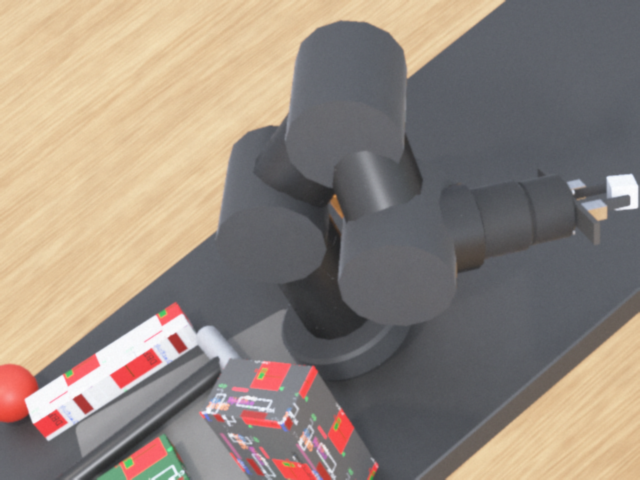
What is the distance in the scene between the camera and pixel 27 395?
173.7 centimetres

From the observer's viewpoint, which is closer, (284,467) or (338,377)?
(284,467)

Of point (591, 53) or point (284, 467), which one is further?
point (591, 53)

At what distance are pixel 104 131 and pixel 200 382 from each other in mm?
1762

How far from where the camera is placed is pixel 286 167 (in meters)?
1.437

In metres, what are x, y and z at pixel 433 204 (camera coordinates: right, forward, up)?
(0.104, 1.399, 0.033)

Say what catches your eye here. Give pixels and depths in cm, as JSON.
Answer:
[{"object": "box", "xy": [284, 424], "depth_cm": 136.3}]

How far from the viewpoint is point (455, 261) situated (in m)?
1.399

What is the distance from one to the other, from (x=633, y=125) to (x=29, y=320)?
1610mm

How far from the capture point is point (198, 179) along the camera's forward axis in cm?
307.2

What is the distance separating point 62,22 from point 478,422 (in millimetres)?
2504

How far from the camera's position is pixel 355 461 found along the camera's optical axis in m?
1.462

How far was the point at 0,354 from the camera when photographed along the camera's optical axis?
9.658 feet

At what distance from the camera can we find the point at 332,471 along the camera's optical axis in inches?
56.27

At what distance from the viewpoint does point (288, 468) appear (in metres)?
1.429

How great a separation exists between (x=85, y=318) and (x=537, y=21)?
52.01 inches

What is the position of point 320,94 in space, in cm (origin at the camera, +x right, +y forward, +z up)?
(0.0, 135.6, 12.9)
